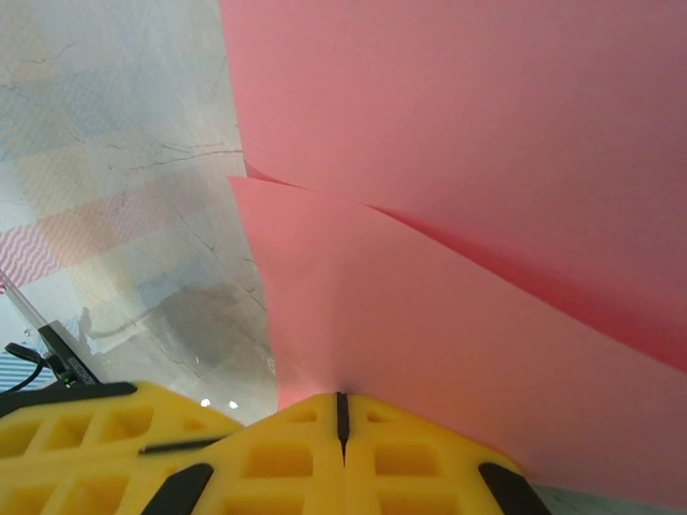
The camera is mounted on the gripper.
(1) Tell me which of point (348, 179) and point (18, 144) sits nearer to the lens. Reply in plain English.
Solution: The closer one is point (348, 179).
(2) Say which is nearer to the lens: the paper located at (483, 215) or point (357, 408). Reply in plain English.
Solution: The paper located at (483, 215), it seems.
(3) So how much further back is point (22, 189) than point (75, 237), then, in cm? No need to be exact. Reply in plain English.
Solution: About 3 centimeters further away.
